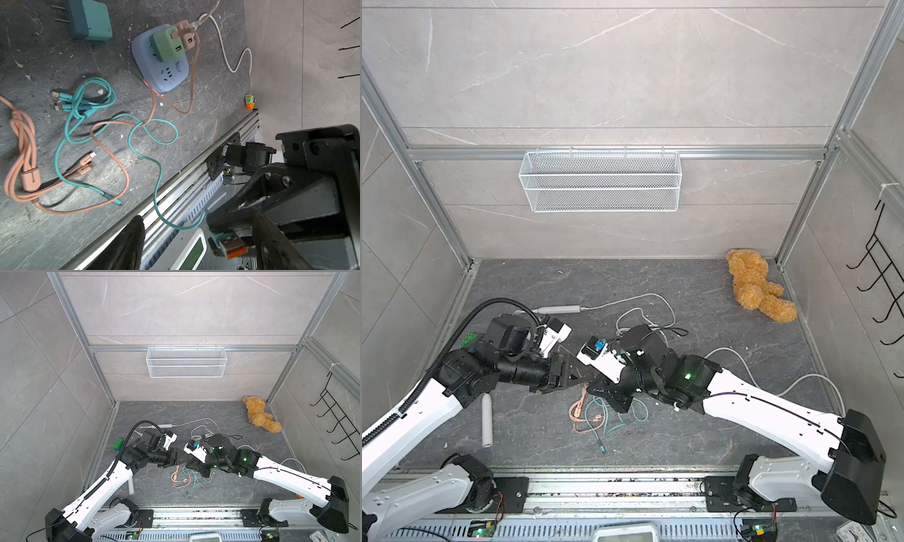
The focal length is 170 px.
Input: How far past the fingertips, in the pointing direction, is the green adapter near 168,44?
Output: roughly 0.22 metres
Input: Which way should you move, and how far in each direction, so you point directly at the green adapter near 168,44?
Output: left: 0.05 metres / up: 0.08 metres
